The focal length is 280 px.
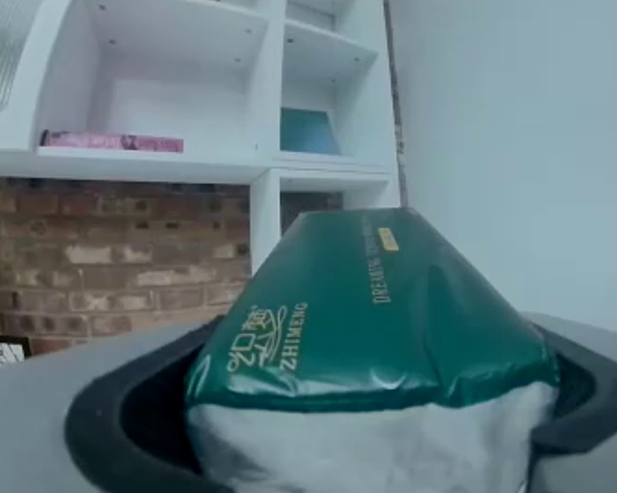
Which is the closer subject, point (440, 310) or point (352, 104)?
point (440, 310)

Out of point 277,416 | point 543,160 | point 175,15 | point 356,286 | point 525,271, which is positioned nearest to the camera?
point 277,416

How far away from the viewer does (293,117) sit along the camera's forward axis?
2.395 ft

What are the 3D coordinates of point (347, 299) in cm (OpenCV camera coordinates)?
(1.2, 1.7, 8.9)

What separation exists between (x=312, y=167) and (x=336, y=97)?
40.8cm

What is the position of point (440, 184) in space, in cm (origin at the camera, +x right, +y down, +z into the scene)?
(45.1, -20.5, 87.4)

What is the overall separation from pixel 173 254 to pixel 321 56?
2.083 feet

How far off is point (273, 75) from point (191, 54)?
287 millimetres

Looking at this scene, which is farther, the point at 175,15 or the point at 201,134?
the point at 201,134

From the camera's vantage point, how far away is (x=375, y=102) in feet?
2.022

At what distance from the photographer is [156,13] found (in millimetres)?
429

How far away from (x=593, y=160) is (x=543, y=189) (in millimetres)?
153

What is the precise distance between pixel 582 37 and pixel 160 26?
1029 millimetres

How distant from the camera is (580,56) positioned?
0.378 m

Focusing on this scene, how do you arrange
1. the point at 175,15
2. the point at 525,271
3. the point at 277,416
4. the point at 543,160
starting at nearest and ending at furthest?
the point at 277,416 < the point at 175,15 < the point at 543,160 < the point at 525,271

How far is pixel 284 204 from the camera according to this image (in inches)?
32.71

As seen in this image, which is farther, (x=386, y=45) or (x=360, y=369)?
(x=386, y=45)

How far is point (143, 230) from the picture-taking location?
0.695 meters

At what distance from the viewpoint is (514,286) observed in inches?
26.83

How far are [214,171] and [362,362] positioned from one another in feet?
1.777

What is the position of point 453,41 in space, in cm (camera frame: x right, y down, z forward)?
(48.1, -70.1, 70.8)

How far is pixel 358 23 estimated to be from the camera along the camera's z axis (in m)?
0.649

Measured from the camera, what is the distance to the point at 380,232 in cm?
12.2
